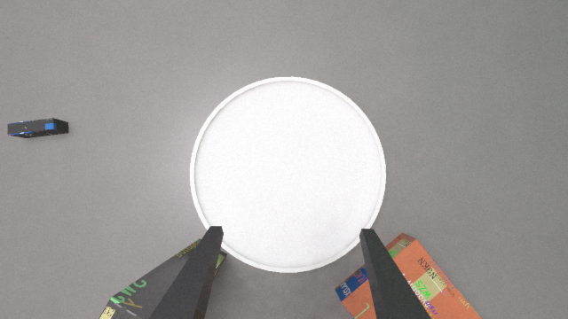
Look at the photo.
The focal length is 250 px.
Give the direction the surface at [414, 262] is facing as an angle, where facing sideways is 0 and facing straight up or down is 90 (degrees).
90°
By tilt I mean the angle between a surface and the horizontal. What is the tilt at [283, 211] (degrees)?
0°
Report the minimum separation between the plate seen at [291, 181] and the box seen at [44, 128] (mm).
166 millimetres
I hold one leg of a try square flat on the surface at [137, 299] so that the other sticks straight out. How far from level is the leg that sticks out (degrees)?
0°
